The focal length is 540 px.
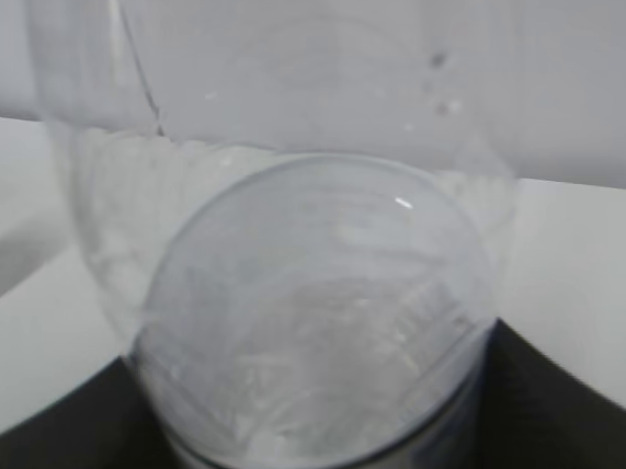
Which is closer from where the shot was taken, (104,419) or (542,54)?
(104,419)

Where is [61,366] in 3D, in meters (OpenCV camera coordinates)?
(-0.132, 0.069, 0.295)

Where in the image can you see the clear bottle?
(295, 296)

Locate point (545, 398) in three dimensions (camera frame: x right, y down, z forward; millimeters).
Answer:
(33, 23, 78)

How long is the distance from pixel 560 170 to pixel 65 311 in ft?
1.076

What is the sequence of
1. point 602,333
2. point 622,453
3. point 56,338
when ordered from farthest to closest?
point 56,338 > point 602,333 > point 622,453

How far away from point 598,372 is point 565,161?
17.1 centimetres

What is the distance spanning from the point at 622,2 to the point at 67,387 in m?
0.354

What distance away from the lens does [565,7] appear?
11.72 inches

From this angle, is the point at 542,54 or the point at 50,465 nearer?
the point at 50,465

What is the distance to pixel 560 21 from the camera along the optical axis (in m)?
0.303

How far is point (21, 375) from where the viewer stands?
29.6 centimetres

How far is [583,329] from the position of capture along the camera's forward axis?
0.244 meters

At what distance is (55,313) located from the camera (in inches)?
13.15

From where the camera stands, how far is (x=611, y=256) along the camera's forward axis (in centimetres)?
27.6

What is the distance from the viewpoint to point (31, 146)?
579 millimetres

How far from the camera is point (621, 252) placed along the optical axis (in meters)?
0.278

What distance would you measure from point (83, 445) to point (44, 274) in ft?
1.108
